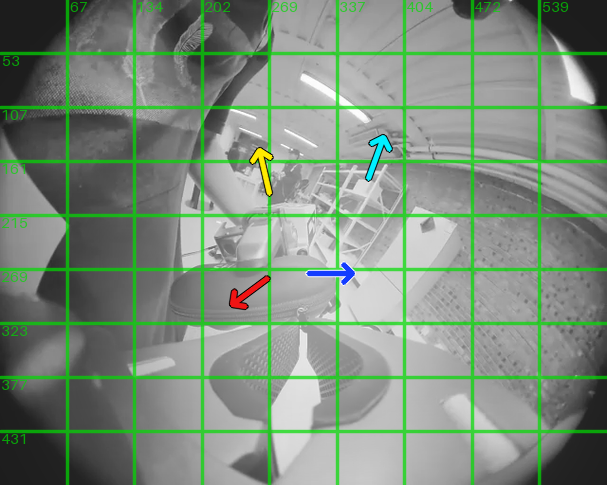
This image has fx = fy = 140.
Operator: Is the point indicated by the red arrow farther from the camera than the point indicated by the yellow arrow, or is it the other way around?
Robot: the point indicated by the yellow arrow
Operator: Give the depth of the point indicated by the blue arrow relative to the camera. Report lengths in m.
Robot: 2.660 m
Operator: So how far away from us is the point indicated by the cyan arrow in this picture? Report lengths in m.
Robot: 2.011 m
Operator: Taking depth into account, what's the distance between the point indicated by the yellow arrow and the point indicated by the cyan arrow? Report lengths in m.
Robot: 4.493 m
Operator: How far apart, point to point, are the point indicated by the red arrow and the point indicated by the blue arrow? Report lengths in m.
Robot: 2.799 m
